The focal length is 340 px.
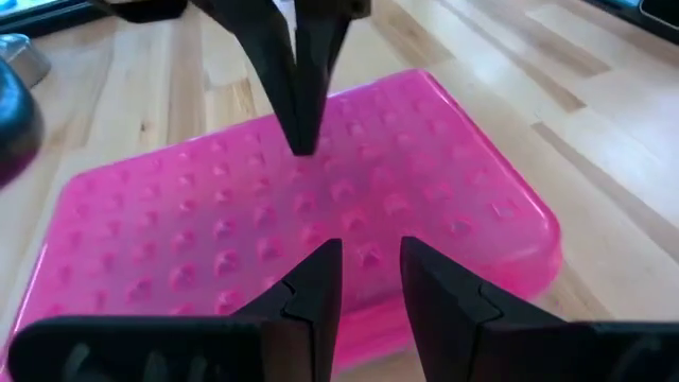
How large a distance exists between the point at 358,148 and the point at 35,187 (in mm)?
281

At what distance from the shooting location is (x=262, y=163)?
0.552 feet

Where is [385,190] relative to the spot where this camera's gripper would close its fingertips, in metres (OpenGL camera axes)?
(0.008, 0.021, -0.037)

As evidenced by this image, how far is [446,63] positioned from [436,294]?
264mm

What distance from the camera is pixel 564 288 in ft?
0.529

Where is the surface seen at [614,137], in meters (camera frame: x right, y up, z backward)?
(0.170, 0.036, -0.212)

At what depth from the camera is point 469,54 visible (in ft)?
0.966

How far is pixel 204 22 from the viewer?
43.0 centimetres

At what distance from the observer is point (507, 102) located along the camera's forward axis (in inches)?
9.78

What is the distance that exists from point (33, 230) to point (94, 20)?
1.331ft

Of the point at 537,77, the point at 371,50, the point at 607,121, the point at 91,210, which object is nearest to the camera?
the point at 91,210

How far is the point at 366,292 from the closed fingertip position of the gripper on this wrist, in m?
0.019

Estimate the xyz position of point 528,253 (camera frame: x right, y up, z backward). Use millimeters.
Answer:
(66, -21, -120)

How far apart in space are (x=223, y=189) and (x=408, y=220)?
88 mm

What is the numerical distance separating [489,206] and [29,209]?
32.1 centimetres

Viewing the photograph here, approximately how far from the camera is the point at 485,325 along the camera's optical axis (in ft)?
0.186

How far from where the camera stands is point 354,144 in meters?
0.166

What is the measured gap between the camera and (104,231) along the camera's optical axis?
156 millimetres

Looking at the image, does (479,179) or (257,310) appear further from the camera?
(479,179)

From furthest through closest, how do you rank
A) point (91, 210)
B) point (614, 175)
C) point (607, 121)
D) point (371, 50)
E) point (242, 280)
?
point (371, 50) → point (607, 121) → point (614, 175) → point (91, 210) → point (242, 280)

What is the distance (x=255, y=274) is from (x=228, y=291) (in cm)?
1.2

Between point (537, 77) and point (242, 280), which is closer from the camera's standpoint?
point (242, 280)

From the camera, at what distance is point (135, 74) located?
37.3cm

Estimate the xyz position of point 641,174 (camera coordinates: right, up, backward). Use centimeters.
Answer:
(17.0, 1.1, -19.3)

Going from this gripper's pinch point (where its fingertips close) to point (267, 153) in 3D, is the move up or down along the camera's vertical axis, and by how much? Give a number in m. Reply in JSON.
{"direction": "up", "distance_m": 0.040}

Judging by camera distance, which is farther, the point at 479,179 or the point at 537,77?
the point at 537,77

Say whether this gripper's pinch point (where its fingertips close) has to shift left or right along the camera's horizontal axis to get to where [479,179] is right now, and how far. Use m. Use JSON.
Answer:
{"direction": "right", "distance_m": 0.046}
